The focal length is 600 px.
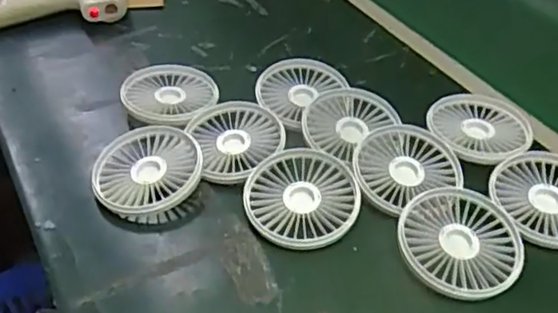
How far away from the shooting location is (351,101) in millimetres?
532

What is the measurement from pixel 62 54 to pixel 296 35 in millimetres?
240

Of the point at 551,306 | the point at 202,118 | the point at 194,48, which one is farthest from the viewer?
the point at 194,48

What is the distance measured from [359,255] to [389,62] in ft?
0.818

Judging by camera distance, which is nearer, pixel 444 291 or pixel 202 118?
pixel 444 291

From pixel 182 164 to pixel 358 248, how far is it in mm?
154

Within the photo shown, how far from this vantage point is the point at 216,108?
527 millimetres

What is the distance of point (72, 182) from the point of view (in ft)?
1.553

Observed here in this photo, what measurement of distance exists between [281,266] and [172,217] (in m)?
0.096

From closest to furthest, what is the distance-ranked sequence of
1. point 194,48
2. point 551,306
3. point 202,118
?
point 551,306 < point 202,118 < point 194,48

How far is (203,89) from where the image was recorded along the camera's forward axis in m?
0.561

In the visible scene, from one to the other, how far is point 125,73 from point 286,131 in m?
0.170

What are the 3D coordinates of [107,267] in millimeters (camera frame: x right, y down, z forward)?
(-121, 79, 421)

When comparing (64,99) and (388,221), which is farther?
(64,99)

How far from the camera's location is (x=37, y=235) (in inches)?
17.46

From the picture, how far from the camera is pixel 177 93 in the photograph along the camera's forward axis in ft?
1.790

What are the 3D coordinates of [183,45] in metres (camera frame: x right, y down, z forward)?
(-0.099, -0.115, 0.622)

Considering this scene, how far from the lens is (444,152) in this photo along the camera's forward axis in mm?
487

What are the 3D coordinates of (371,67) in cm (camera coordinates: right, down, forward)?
(9.3, -9.0, 60.1)

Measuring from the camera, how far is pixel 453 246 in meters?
0.423

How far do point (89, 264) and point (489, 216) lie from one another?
0.291 meters

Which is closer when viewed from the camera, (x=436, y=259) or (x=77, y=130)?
(x=436, y=259)

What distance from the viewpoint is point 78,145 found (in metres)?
0.507
